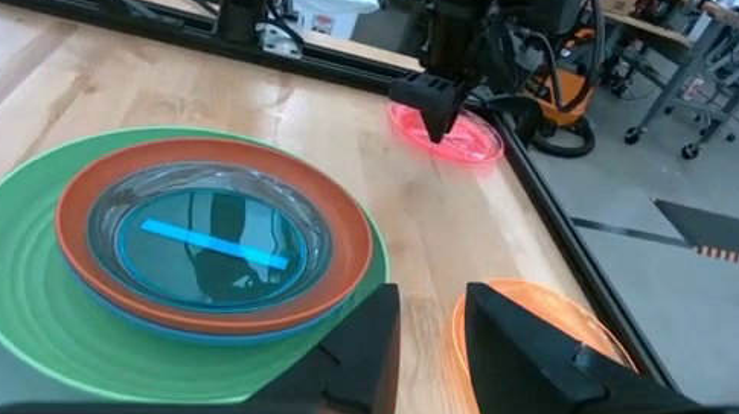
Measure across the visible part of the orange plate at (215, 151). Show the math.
True span ~ 18.8 cm
Edges: (57, 235), (371, 235)
Apparent span = 371 - 57 = 314 px
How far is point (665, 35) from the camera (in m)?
3.128
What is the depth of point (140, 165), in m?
0.347
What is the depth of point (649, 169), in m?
3.154
